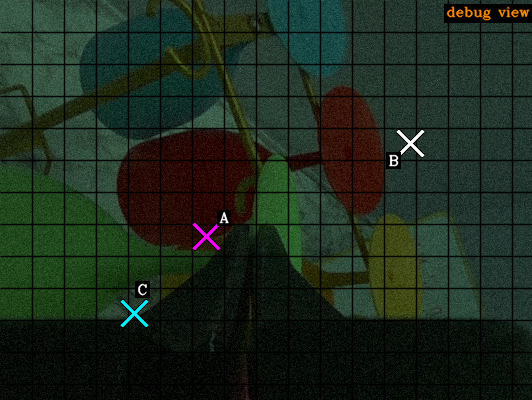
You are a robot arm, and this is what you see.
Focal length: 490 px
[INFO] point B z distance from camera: 32.0 inches
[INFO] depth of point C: 21.7 inches
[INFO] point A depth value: 13.2 inches
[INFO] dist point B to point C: 20.5 inches
